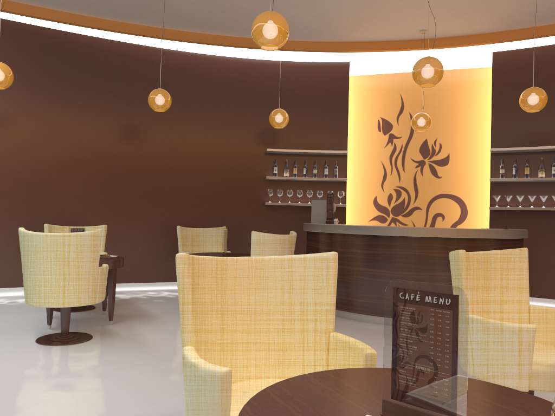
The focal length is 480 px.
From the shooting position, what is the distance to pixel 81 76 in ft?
23.3

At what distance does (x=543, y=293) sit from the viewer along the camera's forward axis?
696 centimetres

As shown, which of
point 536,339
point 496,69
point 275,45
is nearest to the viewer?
point 536,339

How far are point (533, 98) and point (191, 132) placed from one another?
4863mm

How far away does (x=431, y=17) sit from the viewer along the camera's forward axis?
21.9 feet

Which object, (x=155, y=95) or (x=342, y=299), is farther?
(x=155, y=95)

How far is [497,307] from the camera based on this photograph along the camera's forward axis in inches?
116

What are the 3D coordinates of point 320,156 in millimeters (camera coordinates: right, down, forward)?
(719, -855, 8025)

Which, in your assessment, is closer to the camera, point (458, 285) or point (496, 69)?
point (458, 285)

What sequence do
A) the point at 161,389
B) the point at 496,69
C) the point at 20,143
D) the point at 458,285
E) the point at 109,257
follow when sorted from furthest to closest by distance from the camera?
the point at 496,69 > the point at 20,143 > the point at 109,257 > the point at 161,389 > the point at 458,285

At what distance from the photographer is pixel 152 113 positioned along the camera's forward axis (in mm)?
7530

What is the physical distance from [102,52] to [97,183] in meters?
1.97

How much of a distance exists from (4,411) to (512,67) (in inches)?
298

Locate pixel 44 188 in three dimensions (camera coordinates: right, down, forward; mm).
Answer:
(-3318, -282, 6851)

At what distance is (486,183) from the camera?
26.4 feet

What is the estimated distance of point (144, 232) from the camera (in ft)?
24.5

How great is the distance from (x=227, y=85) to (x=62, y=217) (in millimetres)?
3293

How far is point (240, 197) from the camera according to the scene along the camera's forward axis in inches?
312

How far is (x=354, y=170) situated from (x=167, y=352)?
5.56 meters

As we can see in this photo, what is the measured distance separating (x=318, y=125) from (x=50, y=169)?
13.7ft

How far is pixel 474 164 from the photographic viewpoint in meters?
8.12

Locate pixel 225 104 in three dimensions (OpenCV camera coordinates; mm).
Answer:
(-860, -1697, 7899)

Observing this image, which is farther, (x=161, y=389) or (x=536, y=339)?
(x=161, y=389)
